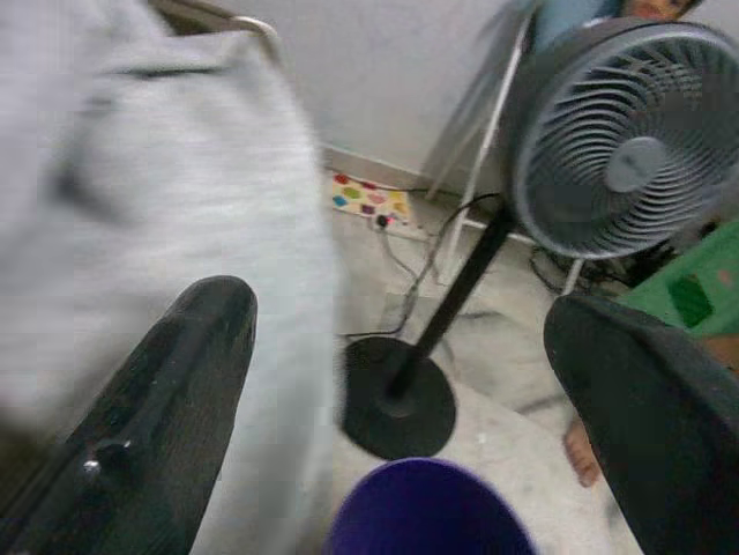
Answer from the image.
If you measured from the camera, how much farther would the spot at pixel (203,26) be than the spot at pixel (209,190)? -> 14.7 cm
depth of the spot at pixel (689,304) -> 109.3 cm
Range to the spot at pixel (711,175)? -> 52.3 cm
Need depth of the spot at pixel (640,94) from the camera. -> 46.6 cm
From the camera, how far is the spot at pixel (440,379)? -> 106.1 cm
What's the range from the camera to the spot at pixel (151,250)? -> 13.8 cm
